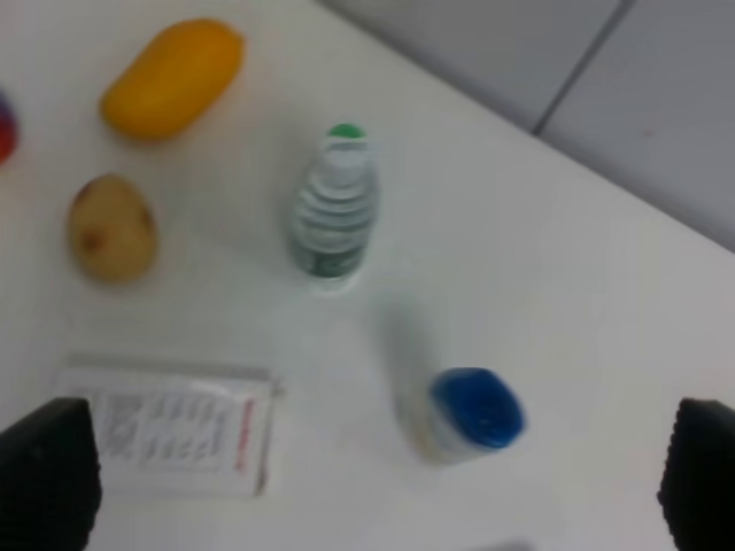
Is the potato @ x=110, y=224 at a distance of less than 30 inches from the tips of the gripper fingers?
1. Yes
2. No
1
